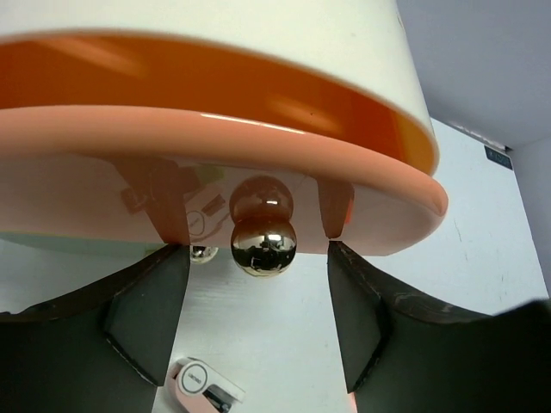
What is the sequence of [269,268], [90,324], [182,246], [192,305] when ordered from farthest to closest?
1. [192,305]
2. [182,246]
3. [269,268]
4. [90,324]

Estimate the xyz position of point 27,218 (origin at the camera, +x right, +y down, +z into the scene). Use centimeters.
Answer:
(-8.9, 0.3, 12.3)

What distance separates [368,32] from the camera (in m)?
0.12

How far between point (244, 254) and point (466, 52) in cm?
58.7

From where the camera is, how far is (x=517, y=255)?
653 millimetres

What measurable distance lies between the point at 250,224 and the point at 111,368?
0.195 feet

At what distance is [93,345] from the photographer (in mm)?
70

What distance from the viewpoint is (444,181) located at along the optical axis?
59.3cm

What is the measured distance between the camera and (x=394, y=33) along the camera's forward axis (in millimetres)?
131

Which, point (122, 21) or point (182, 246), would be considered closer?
point (122, 21)

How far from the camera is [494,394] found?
0.142 feet

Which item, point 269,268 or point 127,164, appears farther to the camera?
point 269,268

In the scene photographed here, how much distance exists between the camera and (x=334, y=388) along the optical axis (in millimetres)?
356

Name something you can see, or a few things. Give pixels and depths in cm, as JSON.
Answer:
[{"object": "orange drawer", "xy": [215, 146], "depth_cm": 7.9}]

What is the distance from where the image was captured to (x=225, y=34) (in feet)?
0.29

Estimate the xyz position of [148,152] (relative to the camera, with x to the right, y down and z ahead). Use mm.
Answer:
(-28, -13, 79)

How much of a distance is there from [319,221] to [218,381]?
0.21 meters

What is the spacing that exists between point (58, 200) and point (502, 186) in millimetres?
825
